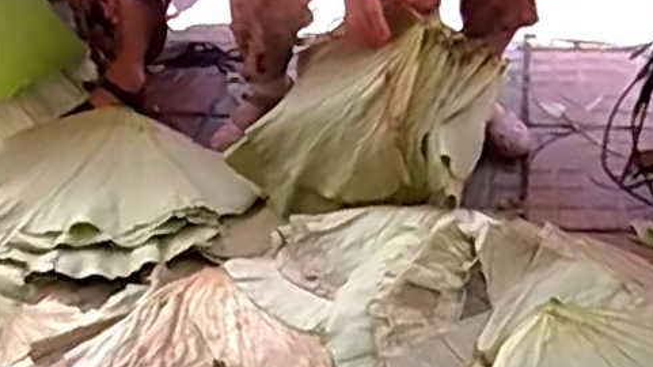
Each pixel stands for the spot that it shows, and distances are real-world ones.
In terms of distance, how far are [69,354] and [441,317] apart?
0.47 meters

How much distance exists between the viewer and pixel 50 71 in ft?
5.93

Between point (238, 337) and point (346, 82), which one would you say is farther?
point (346, 82)

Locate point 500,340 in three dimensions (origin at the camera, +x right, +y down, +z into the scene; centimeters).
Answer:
(20.8, 18.8, 110.3)

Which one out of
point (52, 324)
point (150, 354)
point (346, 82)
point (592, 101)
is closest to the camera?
point (150, 354)

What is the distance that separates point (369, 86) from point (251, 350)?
0.47 metres

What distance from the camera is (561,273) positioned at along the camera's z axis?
119.0cm

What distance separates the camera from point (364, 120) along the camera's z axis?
1381 millimetres

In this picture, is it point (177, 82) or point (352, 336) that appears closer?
point (352, 336)

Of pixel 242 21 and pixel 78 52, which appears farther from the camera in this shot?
pixel 78 52

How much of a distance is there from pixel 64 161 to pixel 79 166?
0.03 m

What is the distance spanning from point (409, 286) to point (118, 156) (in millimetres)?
654

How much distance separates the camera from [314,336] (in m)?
1.14

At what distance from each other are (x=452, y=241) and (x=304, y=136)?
13.83 inches

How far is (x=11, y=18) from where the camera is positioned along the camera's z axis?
65.78 inches

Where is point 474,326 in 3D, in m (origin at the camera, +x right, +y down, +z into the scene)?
(0.180, 0.175, 1.121)

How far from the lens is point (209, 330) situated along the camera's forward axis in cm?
114.6

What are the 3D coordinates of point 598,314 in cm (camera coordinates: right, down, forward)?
(33.7, 16.3, 114.4)

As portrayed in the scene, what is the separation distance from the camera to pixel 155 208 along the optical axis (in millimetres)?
1468

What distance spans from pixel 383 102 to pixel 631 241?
1.484ft

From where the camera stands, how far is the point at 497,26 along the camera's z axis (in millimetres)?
1538

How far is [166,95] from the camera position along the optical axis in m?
1.97

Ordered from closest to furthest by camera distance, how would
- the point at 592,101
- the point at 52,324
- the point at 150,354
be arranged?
1. the point at 150,354
2. the point at 52,324
3. the point at 592,101
